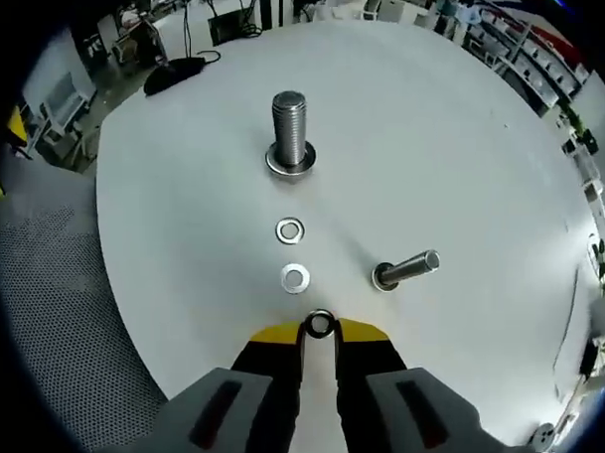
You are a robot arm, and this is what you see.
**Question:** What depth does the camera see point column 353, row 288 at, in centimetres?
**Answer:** About 12.7 centimetres

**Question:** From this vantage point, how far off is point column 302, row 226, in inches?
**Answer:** About 5.6 inches

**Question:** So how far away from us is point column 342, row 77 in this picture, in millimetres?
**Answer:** About 214 millimetres

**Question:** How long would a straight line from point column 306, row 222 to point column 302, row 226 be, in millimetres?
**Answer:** About 5 millimetres

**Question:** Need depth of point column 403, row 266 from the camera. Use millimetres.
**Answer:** About 93 millimetres

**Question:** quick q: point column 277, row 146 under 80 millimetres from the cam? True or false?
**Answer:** False

